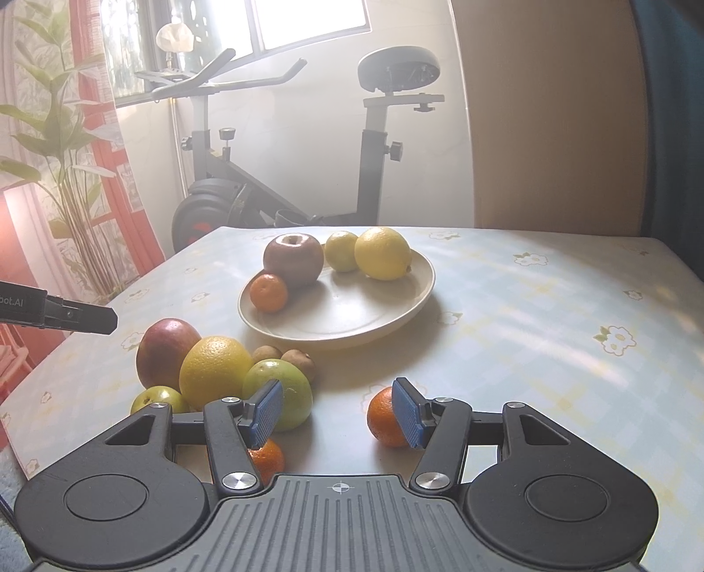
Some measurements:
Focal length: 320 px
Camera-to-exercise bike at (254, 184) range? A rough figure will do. approximately 94 cm
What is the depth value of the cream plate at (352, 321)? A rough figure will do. approximately 30 cm
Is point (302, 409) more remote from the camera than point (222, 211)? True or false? false
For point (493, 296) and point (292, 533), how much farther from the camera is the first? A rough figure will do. approximately 25 cm
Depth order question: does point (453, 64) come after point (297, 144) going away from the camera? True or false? false
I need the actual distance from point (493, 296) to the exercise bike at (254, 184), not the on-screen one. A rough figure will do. approximately 85 cm
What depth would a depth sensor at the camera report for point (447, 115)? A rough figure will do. approximately 88 cm
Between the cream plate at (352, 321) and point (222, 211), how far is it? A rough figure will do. approximately 88 cm
